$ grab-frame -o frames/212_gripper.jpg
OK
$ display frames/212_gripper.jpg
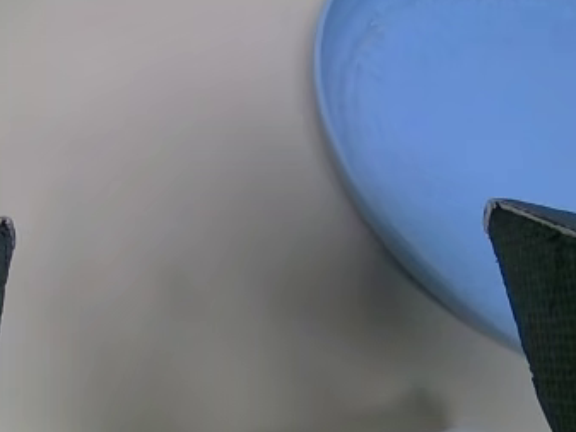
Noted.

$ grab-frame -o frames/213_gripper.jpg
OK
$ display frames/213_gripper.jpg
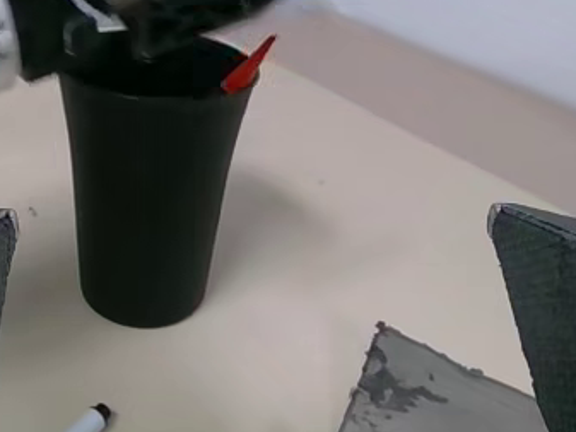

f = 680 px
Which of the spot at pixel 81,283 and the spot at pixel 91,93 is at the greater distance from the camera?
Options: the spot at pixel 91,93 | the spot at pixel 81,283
the spot at pixel 81,283
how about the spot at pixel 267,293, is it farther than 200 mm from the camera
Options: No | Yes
Yes
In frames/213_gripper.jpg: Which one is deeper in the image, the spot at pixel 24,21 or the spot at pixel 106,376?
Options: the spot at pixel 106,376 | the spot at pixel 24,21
the spot at pixel 106,376
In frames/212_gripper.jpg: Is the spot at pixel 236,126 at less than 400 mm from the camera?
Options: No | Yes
Yes
